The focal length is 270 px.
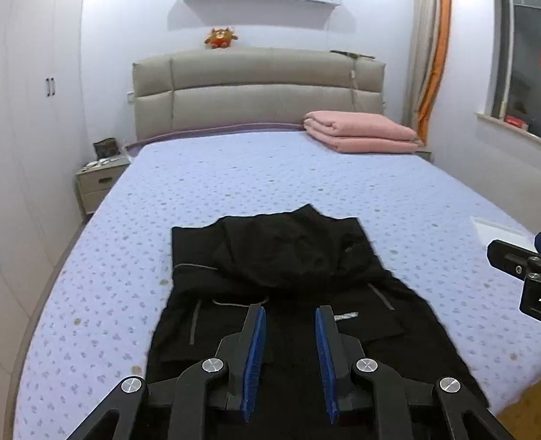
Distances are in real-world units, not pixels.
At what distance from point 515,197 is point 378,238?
1460 millimetres

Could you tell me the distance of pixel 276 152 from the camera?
1.404 m

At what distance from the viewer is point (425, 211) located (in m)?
0.879

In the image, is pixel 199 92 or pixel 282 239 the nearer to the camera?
pixel 282 239

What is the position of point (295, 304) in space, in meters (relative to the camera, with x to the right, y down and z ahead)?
(0.047, 0.157, 0.494)

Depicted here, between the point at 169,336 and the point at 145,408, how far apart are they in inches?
16.24

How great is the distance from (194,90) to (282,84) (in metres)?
0.610

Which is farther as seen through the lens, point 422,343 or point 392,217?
point 392,217

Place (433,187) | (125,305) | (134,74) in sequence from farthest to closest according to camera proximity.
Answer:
1. (134,74)
2. (433,187)
3. (125,305)

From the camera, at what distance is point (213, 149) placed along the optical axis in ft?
4.789

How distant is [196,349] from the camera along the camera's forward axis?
40.0cm

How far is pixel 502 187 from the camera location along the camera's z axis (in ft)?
4.567

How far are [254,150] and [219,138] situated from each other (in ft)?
1.313

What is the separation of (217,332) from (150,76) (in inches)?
71.63

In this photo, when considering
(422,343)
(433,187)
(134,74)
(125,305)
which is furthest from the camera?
(134,74)

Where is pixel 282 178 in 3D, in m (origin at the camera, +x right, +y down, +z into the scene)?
(0.048, -0.167, 1.096)

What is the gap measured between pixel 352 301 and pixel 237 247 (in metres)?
0.247

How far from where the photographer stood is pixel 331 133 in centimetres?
147.8

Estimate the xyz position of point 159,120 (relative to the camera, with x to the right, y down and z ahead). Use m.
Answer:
(-0.770, -0.693, 1.692)

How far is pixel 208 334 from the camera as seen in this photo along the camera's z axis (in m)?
0.431

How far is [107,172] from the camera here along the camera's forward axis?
1.660m

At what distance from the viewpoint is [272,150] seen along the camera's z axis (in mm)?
1436

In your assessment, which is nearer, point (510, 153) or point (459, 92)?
point (510, 153)
